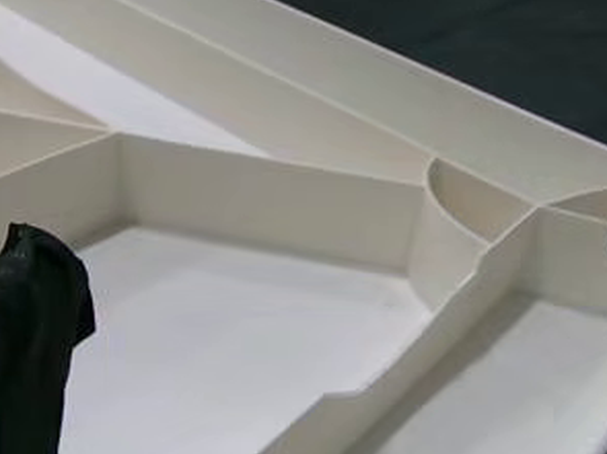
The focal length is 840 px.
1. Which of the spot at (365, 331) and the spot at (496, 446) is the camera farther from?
spot at (365, 331)
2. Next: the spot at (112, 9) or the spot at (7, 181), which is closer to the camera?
spot at (7, 181)
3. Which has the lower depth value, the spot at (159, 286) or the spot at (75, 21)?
spot at (159, 286)
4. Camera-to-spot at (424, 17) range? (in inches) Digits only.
16.9
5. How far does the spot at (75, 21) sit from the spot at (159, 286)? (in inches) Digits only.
6.6
